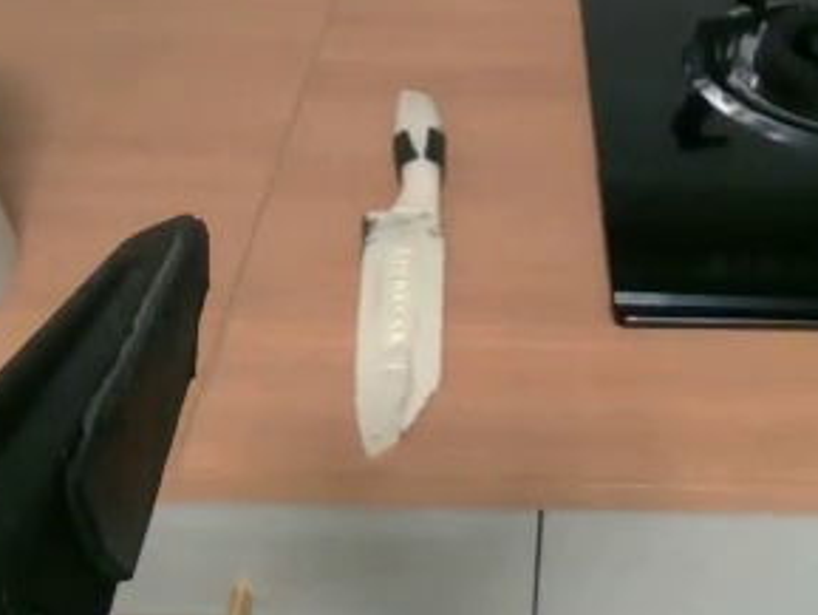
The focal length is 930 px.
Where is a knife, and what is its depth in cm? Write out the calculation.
Position in the image: (403, 230)
Edges: (364, 272), (443, 275)
Size in pixels = √((443 - 364)² + (275 - 272)²) = 79 px
Real size ≈ 4.1 cm
Distance = focal length × real size / size in pixels = 930 × 4.1 / 79 = 48.3 cm
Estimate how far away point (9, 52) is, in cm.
65.6
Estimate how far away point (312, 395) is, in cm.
44.3
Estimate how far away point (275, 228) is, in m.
0.527
